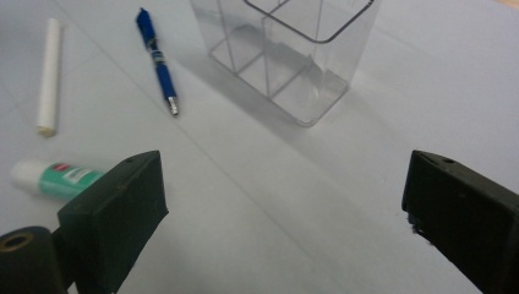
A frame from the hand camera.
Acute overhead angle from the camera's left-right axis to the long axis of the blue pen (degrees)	65
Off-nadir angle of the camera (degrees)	26
